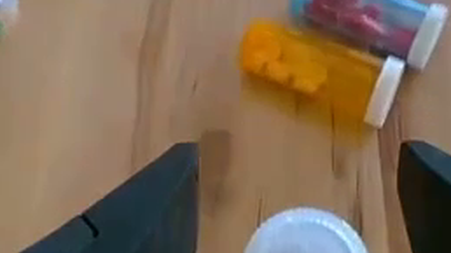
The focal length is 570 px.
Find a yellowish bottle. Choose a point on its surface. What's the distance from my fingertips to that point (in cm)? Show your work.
Where the fingertips would meet: at (308, 162), depth ≈ 10.9 cm
Yellowish bottle: at (338, 75), depth ≈ 21.7 cm
Ahead = object depth - fingertip depth = 21.7 - 10.9 = 10.8 cm
Right of the fingertips ≈ 2.2 cm
Down from the fingertips ≈ -1.5 cm
Total distance = √(ahead² + right² + down²) = √(10.8² + 2.2² + (-1.5)²) = 11.1 cm
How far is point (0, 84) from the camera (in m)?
0.235
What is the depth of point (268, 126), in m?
0.224
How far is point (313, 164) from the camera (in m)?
0.214
